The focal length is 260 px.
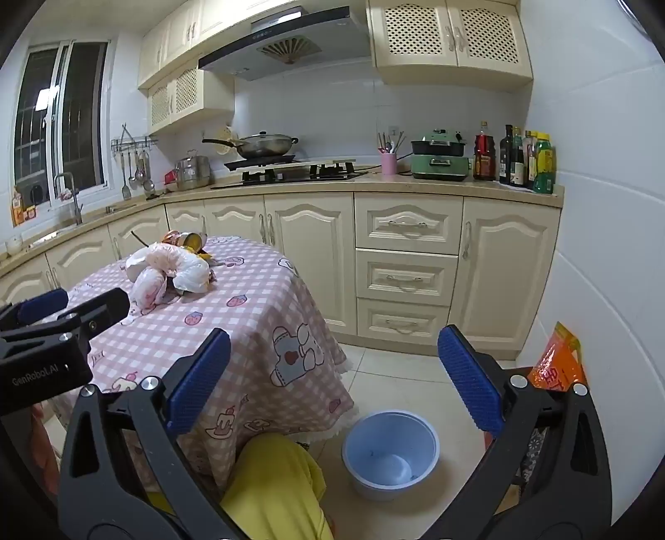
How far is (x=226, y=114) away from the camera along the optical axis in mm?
1584

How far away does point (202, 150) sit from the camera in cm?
174.8

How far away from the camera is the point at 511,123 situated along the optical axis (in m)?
1.020

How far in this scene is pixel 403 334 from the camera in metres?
1.090

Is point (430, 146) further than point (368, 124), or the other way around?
point (368, 124)

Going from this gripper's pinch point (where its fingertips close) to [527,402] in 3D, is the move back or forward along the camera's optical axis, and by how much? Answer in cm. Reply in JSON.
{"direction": "back", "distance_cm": 7.7}

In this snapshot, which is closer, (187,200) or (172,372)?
(172,372)

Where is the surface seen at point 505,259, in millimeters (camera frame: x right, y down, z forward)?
(642, 12, 813)

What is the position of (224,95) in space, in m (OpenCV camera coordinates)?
(-0.770, -1.125, 1.420)

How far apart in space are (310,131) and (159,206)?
3.460 feet

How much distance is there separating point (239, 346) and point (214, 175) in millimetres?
1890

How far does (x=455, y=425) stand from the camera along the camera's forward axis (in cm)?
72.9

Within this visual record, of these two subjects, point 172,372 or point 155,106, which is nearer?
point 172,372

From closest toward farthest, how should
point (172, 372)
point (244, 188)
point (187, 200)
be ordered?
point (172, 372), point (244, 188), point (187, 200)

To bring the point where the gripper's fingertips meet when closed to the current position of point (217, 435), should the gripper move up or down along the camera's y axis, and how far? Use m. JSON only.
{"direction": "down", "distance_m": 0.180}

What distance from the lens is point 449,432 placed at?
2.327ft

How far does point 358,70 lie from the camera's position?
1211mm

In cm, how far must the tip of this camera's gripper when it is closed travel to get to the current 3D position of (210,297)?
28.3

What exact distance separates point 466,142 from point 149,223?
1.875 metres

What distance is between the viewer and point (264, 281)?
15.18 inches

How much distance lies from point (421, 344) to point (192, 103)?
1980mm

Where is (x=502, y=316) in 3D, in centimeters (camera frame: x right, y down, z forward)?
(70.7, 25.5, 89.3)

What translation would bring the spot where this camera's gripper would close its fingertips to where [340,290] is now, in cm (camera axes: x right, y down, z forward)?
(2.5, 11.3, 98.4)

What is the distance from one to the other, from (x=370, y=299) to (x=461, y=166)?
2.193ft

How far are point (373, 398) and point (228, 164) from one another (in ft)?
4.376

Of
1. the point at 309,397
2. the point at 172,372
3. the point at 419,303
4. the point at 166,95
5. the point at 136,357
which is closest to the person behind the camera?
the point at 172,372

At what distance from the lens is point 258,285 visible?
1.225 feet
